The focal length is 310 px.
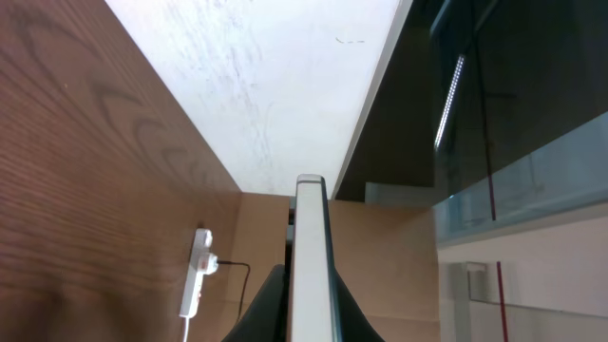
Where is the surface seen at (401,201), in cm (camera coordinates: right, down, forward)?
(37.2, 11.8, 120.5)

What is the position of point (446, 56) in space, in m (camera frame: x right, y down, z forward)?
(0.221, -0.180, 0.480)

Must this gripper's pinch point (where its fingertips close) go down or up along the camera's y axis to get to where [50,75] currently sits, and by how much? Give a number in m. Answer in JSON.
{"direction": "up", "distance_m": 0.131}

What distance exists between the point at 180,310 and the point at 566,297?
2.830 meters

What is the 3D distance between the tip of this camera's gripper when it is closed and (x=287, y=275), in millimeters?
11

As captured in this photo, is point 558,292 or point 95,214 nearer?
point 95,214

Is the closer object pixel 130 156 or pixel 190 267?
pixel 130 156

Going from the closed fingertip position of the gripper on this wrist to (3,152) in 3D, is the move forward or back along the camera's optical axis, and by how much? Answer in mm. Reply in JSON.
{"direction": "forward", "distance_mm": 175}

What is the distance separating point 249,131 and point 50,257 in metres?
0.435

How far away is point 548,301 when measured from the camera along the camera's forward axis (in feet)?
7.924

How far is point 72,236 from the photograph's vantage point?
1.178 ft

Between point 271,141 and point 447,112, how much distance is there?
15.52 inches

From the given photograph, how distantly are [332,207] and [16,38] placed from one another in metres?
1.044

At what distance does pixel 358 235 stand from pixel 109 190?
2.991 ft

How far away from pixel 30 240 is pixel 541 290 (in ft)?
10.493

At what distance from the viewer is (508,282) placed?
2.723 m

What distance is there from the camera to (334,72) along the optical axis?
473mm

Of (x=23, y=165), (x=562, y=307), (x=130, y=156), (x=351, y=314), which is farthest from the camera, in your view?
(x=562, y=307)

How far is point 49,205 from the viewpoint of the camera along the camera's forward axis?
0.323 m

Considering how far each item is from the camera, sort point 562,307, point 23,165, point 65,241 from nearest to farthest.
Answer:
point 23,165 → point 65,241 → point 562,307

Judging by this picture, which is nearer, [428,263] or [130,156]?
[130,156]

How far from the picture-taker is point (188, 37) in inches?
16.69

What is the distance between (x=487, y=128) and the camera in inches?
27.11

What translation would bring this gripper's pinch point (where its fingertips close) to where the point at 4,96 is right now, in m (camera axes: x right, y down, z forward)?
(-0.261, -0.099, 0.171)

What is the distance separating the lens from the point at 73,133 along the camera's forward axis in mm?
345

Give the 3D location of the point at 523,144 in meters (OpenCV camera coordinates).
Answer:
(0.533, -0.065, 0.749)

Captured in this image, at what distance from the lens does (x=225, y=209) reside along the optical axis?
103.6 centimetres
